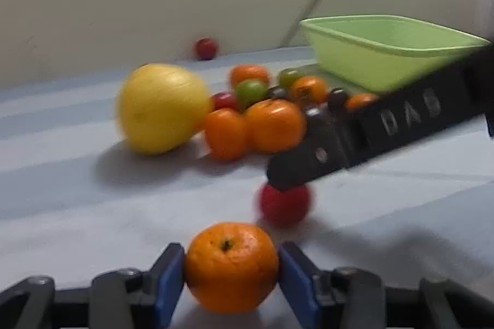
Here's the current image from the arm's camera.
> If I tell someone standing where the camera is to look left of the yellow fruit located at [165, 104] to find the orange tomato located at [277, 123], is that correct advice?
[1] yes
[2] no
2
> If you trim the photo inward from its right edge, which gets cut off first, the orange tomato located at [277, 123] or the yellow fruit located at [165, 104]?
[1] the orange tomato
[2] the yellow fruit
1
> Is the strip of image to the left of the green tub located at [378, 54] wider than the strip to its right?
[1] yes
[2] no
1
